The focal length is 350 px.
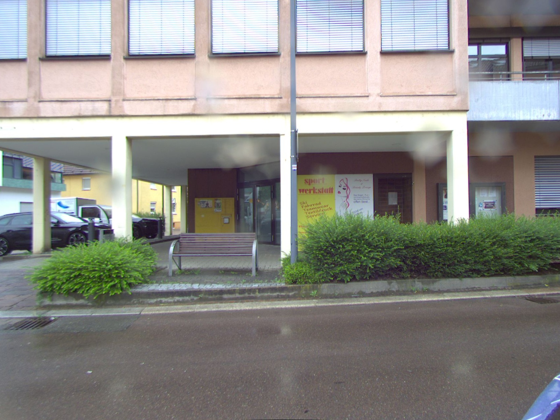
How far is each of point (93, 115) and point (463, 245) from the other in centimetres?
858

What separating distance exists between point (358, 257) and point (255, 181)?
24.3ft

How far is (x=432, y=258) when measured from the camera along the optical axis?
6.64m

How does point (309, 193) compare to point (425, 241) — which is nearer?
point (425, 241)

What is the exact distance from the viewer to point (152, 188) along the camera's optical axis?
130 feet

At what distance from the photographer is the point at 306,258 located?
6970 mm

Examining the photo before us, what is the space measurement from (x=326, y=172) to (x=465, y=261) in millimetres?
5006

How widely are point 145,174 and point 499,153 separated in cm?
1467

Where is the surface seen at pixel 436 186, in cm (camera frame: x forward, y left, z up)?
(1055, -480, 68)

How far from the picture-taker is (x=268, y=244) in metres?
12.4

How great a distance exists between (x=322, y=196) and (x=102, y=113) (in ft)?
20.7

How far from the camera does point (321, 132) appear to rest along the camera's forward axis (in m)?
8.27

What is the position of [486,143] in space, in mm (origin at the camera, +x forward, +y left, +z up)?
(10422, -6280, 1946)

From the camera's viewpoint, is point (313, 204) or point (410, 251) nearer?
point (410, 251)

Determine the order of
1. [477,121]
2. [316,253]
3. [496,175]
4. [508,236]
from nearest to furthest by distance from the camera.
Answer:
[316,253] → [508,236] → [477,121] → [496,175]

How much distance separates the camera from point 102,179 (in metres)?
39.0

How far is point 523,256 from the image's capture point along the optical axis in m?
6.87

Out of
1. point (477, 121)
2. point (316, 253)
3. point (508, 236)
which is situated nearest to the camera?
point (316, 253)

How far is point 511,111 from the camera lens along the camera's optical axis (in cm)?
894

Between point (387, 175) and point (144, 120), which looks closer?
point (144, 120)

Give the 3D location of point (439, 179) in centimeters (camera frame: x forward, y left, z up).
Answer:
(1057, -489, 92)

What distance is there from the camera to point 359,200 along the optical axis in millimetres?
10731

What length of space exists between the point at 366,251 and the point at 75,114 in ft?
23.9
